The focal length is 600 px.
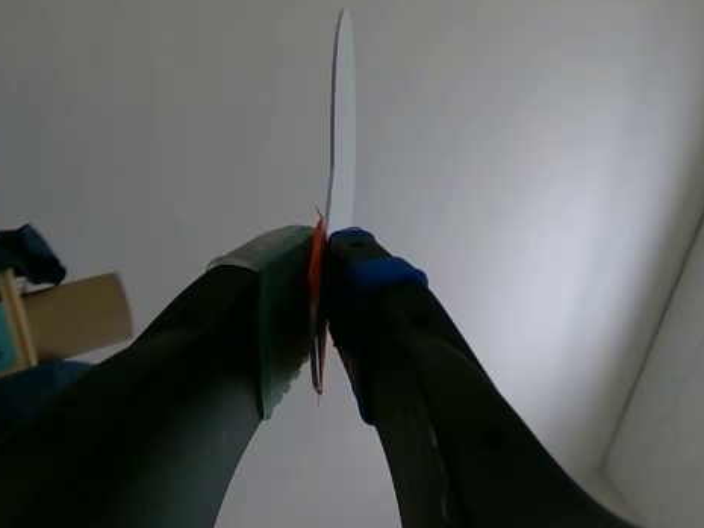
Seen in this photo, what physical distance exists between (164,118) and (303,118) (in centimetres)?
23.6

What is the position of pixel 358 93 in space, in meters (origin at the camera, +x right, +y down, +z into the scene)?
(0.011, -0.309, 1.057)

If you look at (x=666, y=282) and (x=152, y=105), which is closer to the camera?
(x=152, y=105)

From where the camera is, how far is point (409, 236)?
4.223 ft

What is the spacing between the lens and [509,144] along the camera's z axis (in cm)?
123.3

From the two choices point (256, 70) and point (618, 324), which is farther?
point (618, 324)

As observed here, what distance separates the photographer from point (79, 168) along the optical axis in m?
0.963

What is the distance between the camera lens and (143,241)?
1076 millimetres

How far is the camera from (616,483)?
2.346 meters

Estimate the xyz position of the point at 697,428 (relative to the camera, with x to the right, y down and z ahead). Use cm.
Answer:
(109.8, 52.6, 185.0)

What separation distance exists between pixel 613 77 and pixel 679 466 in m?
1.439

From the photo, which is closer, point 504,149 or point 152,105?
point 152,105

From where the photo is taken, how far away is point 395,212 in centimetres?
123.8

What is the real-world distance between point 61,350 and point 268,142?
545 millimetres

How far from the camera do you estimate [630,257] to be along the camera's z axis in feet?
5.266

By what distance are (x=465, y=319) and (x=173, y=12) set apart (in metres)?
0.998

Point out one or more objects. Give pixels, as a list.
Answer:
- paddle (341, 102)

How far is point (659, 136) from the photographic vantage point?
1369 mm
